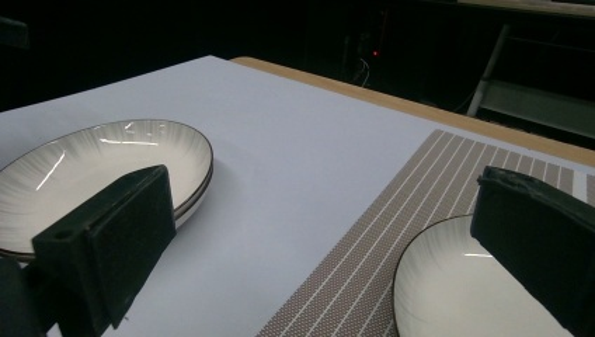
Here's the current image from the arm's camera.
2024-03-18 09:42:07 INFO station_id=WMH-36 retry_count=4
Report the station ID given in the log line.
WMH-36

Is the single white plate at (477, 295) farther from the camera than the surface at (97, 152)? Answer in JSON.
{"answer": false}

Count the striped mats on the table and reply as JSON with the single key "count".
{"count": 1}

Determine the distance from the surface at (192, 261) to the single white plate at (477, 295). In millimetres, please. Answer in JSON.
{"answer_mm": 207}

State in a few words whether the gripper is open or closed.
The gripper is open.

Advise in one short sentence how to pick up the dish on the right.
Grip it gently by the rim and keep it level so it doesn't slip or chip.

